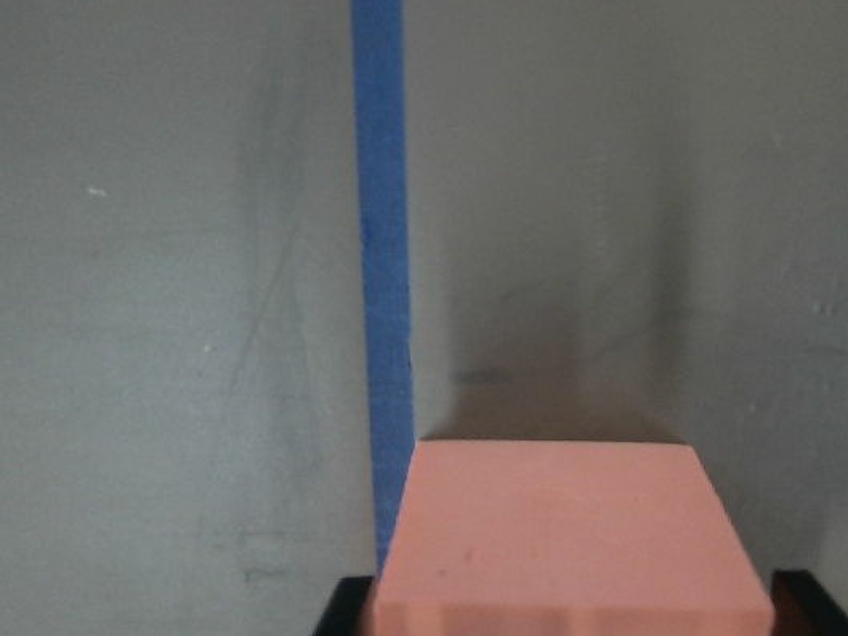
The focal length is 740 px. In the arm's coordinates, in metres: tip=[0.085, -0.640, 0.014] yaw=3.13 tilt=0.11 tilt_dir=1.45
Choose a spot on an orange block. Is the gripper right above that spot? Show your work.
Orange block: pixel (565, 577)
Spot straight below the gripper: (567, 556)
Error right in the image ≈ -0.002 m
Error up in the image ≈ 0.028 m (measured in the arm's xy plane; from this camera angle, the point appears below the landing spot)
Image right, in the arm's axes = (cos(yaw), sin(yaw)) = (cos(3.13), sin(3.13)) = (-1.000, 0.012)
Image up, in the arm's axes = (-sin(yaw), cos(yaw)) = (-0.012, -1.000)
Move = error right × image right + error up × image up = -0.002 × (-1.000, 0.012) + 0.028 × (-0.012, -1.000) = (0.002, -0.028) m
New position = tip + move = (0.085, -0.640) + (0.002, -0.028) = (0.087, -0.668) m
Length of the move = √(0.002² + (-0.028)²) = 0.028 m
Lined up (within 0.02 m)? 0.028 ≥ 0.02, so no
